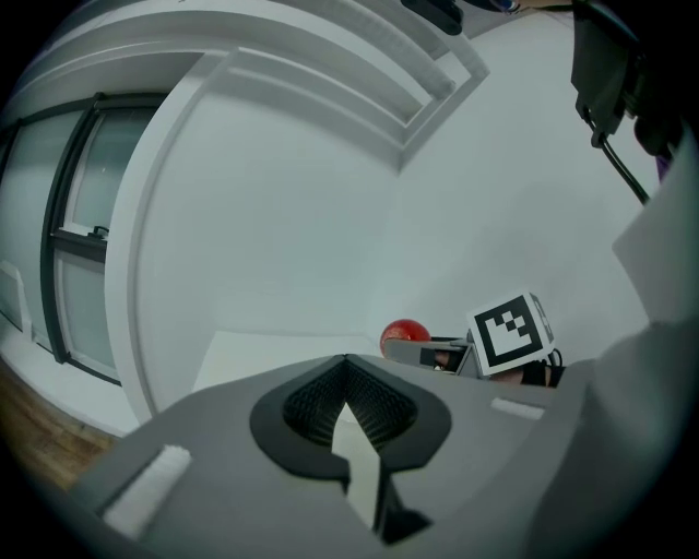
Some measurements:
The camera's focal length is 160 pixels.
From the lens, the spot at pixel <406, 286> is about 62.0 centimetres away.
Judging by eye, the spot at pixel <209, 376> is 26.2 centimetres from the camera.
The distance between the lens and the spot at pixel <308, 192> is 54.8 centimetres.
The camera sees the spot at pixel <344, 202> at a depth of 62.3 centimetres.
